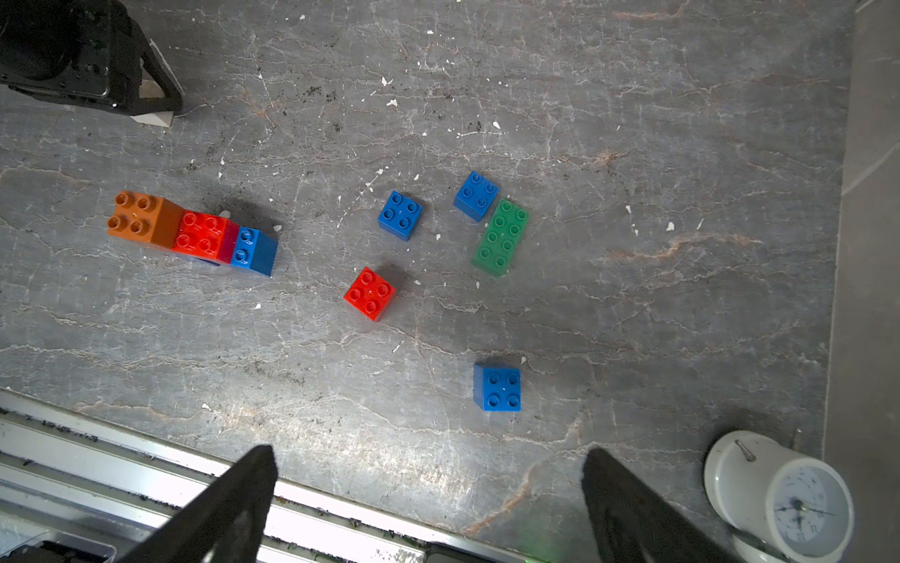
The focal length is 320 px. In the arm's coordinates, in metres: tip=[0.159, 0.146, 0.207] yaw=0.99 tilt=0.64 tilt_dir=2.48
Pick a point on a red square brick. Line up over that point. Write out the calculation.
Red square brick: at (370, 294)
Spot straight below the gripper: (421, 381)
Gap right in the image ≈ -0.045 m
Gap up in the image ≈ 0.070 m
Image right, in the arm's axes = (cos(yaw), sin(yaw)) = (cos(0.99), sin(0.99)) = (0.549, 0.836)
Image up, in the arm's axes = (-sin(yaw), cos(yaw)) = (-0.836, 0.549)
Move = gap right · image right + gap up · image up = -0.045 · (0.549, 0.836) + 0.070 · (-0.836, 0.549) = (-0.083, 0.001) m
Target = tip + move = (0.159, 0.146) + (-0.083, 0.001) = (0.076, 0.147) m
Distance to move = √((-0.083)² + 0.001²) = 0.083 m
Lined up before moving (within 0.02 m)? 0.083 ≥ 0.02, so no
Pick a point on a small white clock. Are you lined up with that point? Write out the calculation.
Small white clock: at (780, 498)
Spot straight below the gripper: (421, 381)
Gap right in the image ≈ 0.286 m
Gap up in the image ≈ -0.077 m
Image right, in the arm's axes = (cos(yaw), sin(yaw)) = (cos(0.99), sin(0.99)) = (0.549, 0.836)
Image up, in the arm's axes = (-sin(yaw), cos(yaw)) = (-0.836, 0.549)
Move = gap right · image right + gap up · image up = 0.286 · (0.549, 0.836) + (-0.077) · (-0.836, 0.549) = (0.221, 0.197) m
Target = tip + move = (0.159, 0.146) + (0.221, 0.197) = (0.380, 0.343) m
Distance to move = √(0.221² + 0.197²) = 0.296 m
Lined up (within 0.02 m)? 0.296 ≥ 0.02, so no
